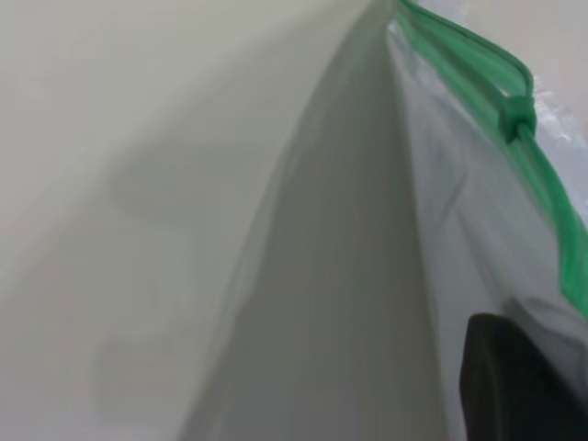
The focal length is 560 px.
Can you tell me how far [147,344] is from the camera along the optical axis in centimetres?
20.3

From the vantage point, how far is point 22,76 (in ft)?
0.737

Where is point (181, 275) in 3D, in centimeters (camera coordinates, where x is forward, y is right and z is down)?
(21.9, -4.6, 1.9)

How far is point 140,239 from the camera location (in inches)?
8.57

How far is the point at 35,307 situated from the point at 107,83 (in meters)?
0.101

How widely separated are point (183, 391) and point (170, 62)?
0.483 feet

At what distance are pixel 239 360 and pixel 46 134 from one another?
0.376 feet

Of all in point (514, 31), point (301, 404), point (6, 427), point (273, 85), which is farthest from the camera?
point (514, 31)

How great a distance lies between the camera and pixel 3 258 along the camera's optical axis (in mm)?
195

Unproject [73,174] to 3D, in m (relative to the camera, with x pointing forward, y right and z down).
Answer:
(0.217, -0.087, -0.020)

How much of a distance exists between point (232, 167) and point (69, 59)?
80 mm

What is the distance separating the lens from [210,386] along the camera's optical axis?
0.207m

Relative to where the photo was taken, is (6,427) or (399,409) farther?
(399,409)

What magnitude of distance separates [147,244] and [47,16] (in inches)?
4.34

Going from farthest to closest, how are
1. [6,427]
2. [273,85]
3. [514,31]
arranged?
[514,31], [273,85], [6,427]

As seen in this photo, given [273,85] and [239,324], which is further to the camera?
[273,85]

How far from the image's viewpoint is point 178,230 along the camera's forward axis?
22.6 centimetres

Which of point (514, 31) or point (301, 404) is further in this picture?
point (514, 31)

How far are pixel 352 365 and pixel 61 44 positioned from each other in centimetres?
18.1

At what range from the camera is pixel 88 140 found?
0.226m

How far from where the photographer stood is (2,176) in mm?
206

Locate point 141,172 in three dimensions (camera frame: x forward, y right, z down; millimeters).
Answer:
(230, -65, -22)

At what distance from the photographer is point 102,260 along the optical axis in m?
0.208
